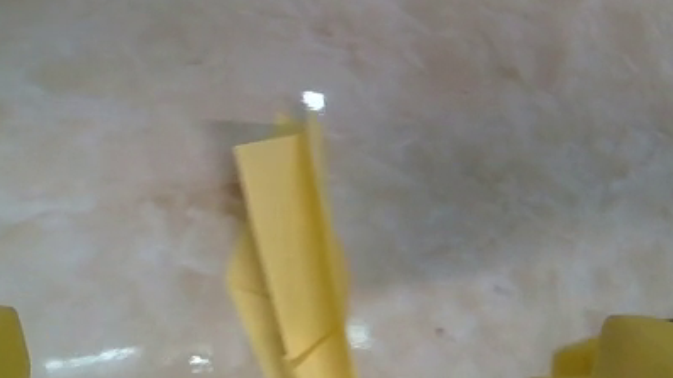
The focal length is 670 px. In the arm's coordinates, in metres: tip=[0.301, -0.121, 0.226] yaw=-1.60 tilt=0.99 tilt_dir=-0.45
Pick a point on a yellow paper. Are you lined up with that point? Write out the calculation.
Yellow paper: pixel (289, 272)
Spot straight below the gripper: (20, 372)
Gap right in the image: about 0.110 m
Gap up in the image: about 0.047 m
Image right, in the arm's axes = (cos(yaw), sin(yaw)) = (cos(-1.60), sin(-1.60)) = (-0.029, -1.000)
Image up, in the arm's axes = (-sin(yaw), cos(yaw)) = (1.000, -0.029)
Move = gap right * image right + gap up * image up = 0.110 * (-0.029, -1.000) + 0.047 * (1.000, -0.029) = (0.044, -0.111) m
Target = tip + move = (0.301, -0.121) + (0.044, -0.111) = (0.345, -0.232) m
Length of the move = sqrt(0.044^2 + (-0.111)^2) = 0.119 m
Lined up (within 0.02 m)? 0.119 >= 0.02, so no
